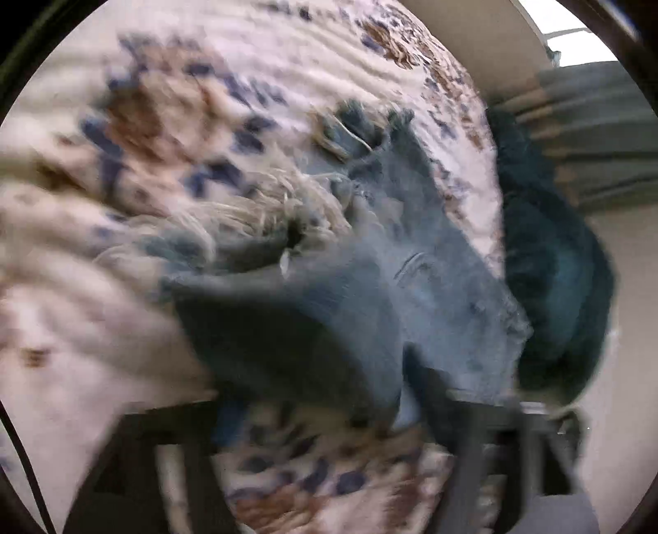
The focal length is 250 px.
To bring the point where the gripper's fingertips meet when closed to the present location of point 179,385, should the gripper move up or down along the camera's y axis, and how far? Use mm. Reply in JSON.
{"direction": "down", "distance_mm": 51}

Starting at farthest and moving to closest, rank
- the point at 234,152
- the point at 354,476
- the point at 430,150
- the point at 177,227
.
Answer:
1. the point at 430,150
2. the point at 354,476
3. the point at 234,152
4. the point at 177,227

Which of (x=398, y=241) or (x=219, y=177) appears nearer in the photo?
(x=219, y=177)

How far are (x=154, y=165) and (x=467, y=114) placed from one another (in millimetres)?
801

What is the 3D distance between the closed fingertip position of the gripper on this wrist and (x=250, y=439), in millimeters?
146

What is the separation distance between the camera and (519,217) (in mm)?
477

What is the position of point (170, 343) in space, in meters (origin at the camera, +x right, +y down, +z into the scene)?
(-0.124, 0.050, 0.166)

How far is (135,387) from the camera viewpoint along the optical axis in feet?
0.473

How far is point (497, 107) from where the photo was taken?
763 mm

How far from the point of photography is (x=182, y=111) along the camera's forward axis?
169 mm

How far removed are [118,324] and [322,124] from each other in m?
0.288

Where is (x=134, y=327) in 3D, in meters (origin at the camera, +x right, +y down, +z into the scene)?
(-0.149, 0.036, 0.150)

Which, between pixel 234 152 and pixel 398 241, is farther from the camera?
pixel 398 241

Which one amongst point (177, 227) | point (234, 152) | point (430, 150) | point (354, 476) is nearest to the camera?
point (177, 227)

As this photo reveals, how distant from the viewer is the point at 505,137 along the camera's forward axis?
0.574 m

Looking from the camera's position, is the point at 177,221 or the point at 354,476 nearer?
the point at 177,221

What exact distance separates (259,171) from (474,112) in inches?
31.12

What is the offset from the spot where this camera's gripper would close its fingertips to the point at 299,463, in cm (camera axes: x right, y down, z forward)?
(-3.1, 16.0, 8.4)

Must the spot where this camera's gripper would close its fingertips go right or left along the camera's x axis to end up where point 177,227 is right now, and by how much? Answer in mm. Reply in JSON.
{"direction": "left", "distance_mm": 116}

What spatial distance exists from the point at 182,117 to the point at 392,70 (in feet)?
1.420

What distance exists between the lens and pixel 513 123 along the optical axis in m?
0.578

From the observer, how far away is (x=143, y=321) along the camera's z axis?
0.154 meters

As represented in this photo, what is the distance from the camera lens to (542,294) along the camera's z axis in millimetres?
422

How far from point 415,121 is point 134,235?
1.535 feet

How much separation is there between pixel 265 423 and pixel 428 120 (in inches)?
22.38

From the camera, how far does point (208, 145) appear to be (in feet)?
0.612

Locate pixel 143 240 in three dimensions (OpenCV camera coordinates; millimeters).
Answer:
(-142, -30, 154)
